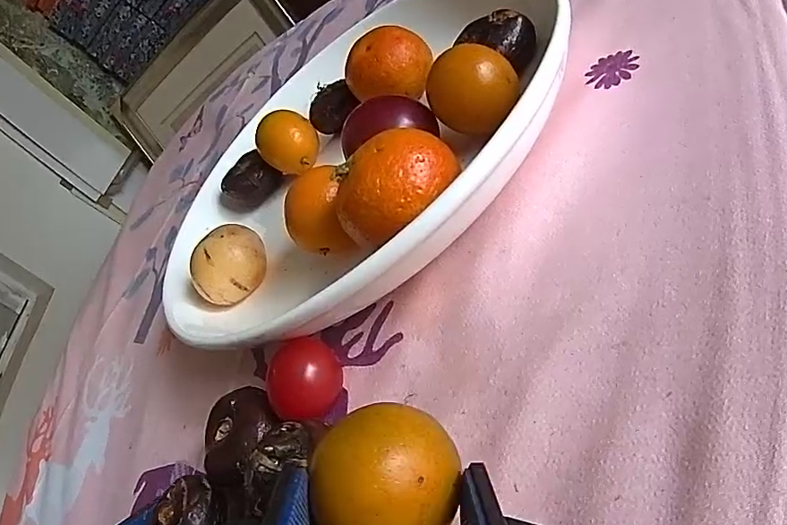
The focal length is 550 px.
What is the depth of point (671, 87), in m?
0.167
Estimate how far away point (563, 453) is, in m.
0.137
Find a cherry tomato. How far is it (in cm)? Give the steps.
Location: (304, 374)
Edge pixels: (266, 386), (342, 371)
Size in pixels = sqrt((342 - 266)^2 + (386 - 371)^2) = 77 px
Real size ≈ 2.8 cm
Distance = focal length * real size / size in pixels = 550 * 2.8 / 77 = 20.0 cm
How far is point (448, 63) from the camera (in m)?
0.192
